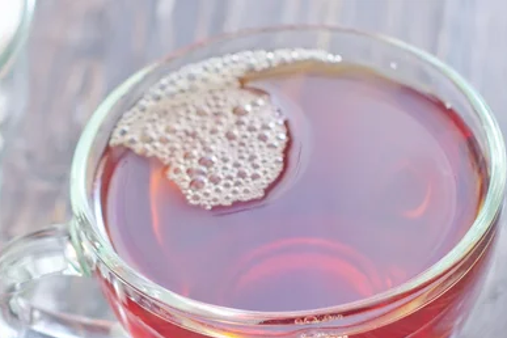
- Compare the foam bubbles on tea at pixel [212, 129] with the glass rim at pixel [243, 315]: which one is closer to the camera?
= glass rim
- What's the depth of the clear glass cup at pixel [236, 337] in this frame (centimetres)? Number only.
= 38
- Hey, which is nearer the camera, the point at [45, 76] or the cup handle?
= cup handle
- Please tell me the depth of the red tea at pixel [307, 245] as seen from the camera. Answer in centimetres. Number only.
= 41
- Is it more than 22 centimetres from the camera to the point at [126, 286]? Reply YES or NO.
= YES
